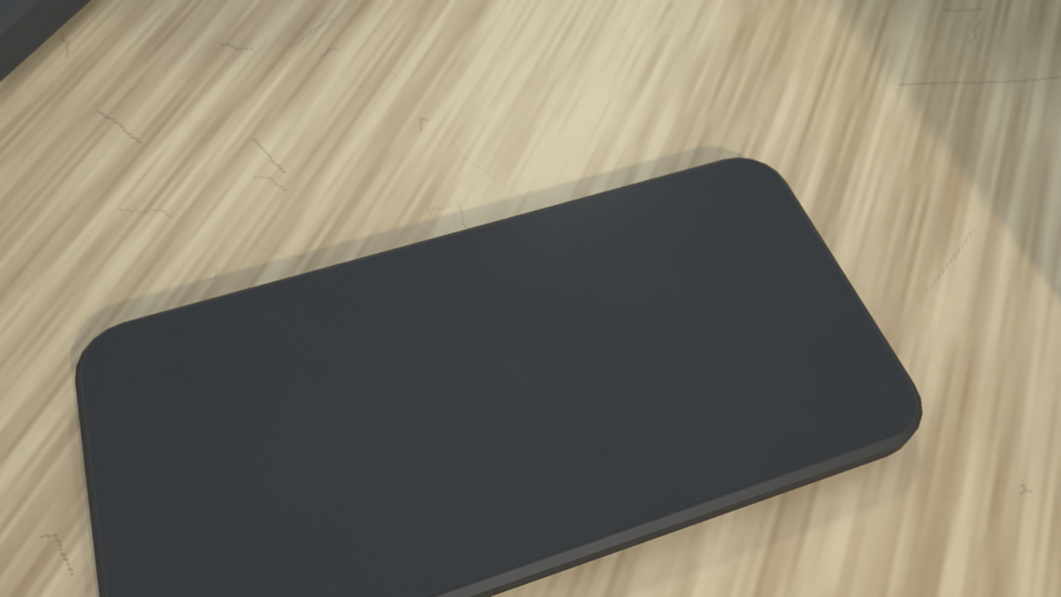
Operator: Give the depth of the phone at (487,400) relative to the camera. Answer in mm. Leave out the unit.
Robot: 188
Operator: Which one is closer up, point (62,182) or point (472,397)?
Robot: point (472,397)
Operator: Tell me the distance from the viewpoint to point (263,342). Answer in mm. Leave out the unit.
Robot: 193
